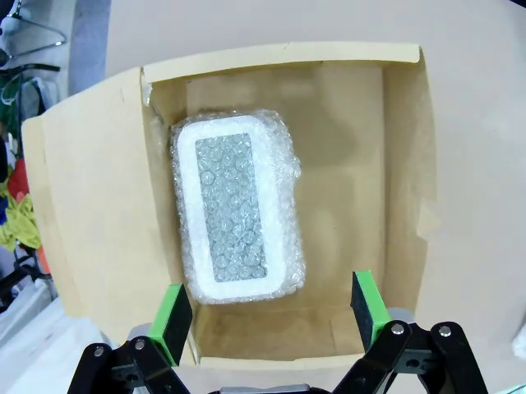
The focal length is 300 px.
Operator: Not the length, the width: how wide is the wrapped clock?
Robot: 8.5 cm
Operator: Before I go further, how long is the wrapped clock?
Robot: 14.3 cm
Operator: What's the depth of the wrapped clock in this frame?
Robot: 21.5 cm
